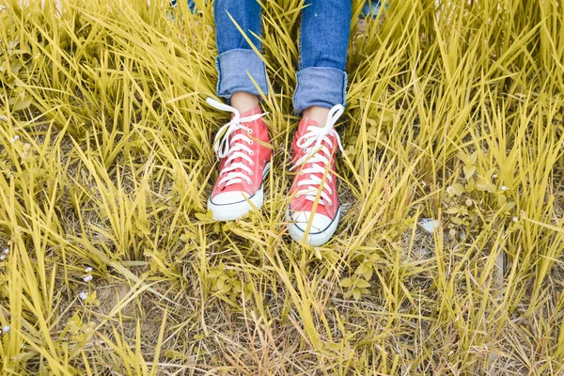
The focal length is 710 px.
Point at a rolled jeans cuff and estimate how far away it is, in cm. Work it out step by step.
Position in the image: (320, 87)
Opposite edges: (294, 95), (346, 81)
Span in the image = sqrt((346 - 294)^2 + (95 - 81)^2) = 54 px
Physical span: about 10.0 cm
Depth = focal length * physical span / span in the image = 710 * 10.0 / 54 = 131.5 cm
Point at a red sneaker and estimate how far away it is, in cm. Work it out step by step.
Position in the image: (311, 181)
Opposite edges: (309, 243), (334, 106)
Span in the image = sqrt((334 - 309)^2 + (243 - 106)^2) = 139 px
Physical span: about 25.2 cm
Depth = focal length * physical span / span in the image = 710 * 25.2 / 139 = 128.7 cm
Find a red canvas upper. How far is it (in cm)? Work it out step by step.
Position in the image: (301, 177)
Opposite edges: (308, 118), (317, 212)
Span in the image = sqrt((317 - 308)^2 + (212 - 118)^2) = 94 px
Physical span: about 16.8 cm
Depth = focal length * physical span / span in the image = 710 * 16.8 / 94 = 126.9 cm
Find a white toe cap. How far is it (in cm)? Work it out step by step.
Position in the image: (229, 197)
Opposite edges: (211, 200), (248, 195)
Span in the image = sqrt((248 - 211)^2 + (200 - 195)^2) = 37 px
Physical span: about 6.6 cm
Depth = focal length * physical span / span in the image = 710 * 6.6 / 37 = 126.6 cm
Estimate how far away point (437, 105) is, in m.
1.307
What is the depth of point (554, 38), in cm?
130.3
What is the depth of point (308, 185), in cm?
128.8
